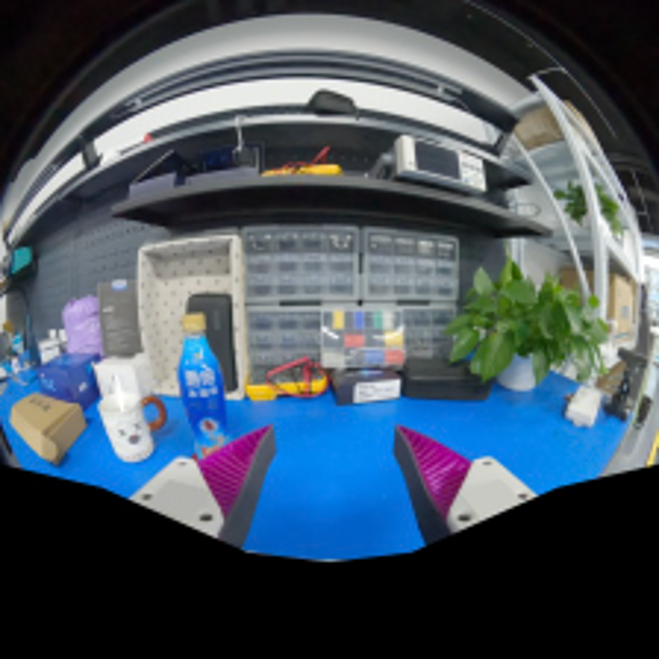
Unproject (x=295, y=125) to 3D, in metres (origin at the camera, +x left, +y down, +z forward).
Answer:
(0.089, -0.507, 0.485)

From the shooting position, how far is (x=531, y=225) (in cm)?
49.7

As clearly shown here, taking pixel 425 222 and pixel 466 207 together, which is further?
pixel 425 222

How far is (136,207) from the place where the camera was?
0.39 meters

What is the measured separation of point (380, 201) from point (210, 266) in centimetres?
42.2

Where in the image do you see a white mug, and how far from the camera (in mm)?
(127, 430), 258 mm

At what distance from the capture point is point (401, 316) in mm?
597

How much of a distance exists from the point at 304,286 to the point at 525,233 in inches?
28.19

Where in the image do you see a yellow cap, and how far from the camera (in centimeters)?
[192,322], 26.8 centimeters

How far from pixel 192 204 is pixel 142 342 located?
0.34 m

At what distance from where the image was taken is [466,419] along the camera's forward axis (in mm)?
435

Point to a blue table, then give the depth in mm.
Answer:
(330, 442), 393 mm

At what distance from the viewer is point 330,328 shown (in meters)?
0.58

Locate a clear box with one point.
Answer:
(366, 345)

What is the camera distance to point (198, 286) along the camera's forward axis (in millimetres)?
546

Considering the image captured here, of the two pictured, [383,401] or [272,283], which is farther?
[272,283]

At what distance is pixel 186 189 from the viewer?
1.290 ft

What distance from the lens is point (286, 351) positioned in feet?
2.06

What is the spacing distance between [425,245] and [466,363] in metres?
0.31

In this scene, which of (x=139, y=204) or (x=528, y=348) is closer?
(x=139, y=204)

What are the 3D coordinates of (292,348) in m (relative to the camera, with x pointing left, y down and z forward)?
(0.095, 0.051, 0.627)

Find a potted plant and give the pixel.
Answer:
[536, 319]

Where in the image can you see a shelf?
[310, 186]
